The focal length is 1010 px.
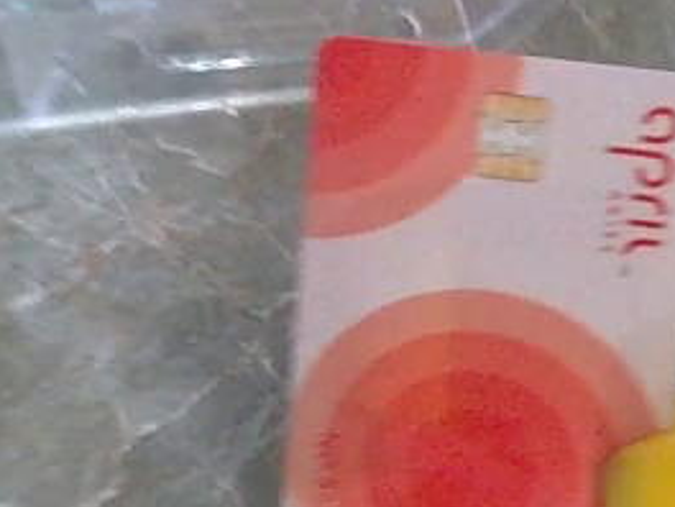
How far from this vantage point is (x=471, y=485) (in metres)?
0.140

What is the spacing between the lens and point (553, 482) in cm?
13.8

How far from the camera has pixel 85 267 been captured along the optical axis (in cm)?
15.8

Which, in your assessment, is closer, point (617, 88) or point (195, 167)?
point (617, 88)

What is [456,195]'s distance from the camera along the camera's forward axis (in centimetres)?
13.2

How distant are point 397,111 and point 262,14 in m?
0.065

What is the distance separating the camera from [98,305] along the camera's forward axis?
0.157 m

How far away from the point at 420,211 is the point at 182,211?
0.051 meters

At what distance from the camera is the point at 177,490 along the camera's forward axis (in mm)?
156

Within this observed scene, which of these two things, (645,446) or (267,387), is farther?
(267,387)

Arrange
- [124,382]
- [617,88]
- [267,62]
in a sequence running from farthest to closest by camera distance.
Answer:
1. [267,62]
2. [124,382]
3. [617,88]

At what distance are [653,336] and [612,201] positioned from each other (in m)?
0.019

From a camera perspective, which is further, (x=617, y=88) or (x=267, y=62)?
(x=267, y=62)

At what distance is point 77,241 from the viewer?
0.158 meters

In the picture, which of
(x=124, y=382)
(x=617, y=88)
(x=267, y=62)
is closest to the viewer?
(x=617, y=88)

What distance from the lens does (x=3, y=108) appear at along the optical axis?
0.156 m

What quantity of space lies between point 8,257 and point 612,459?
0.092 m

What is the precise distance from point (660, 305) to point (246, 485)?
73mm

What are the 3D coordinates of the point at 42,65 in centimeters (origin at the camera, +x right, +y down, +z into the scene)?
(-4.5, -2.9, 16.1)

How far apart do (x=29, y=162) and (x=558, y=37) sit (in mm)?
130

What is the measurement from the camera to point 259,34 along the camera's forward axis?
0.186 meters

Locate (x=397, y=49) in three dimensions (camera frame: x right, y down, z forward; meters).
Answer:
(0.008, -0.026, 0.130)

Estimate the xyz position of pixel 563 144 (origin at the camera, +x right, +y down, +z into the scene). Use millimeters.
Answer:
(29, -14, 128)
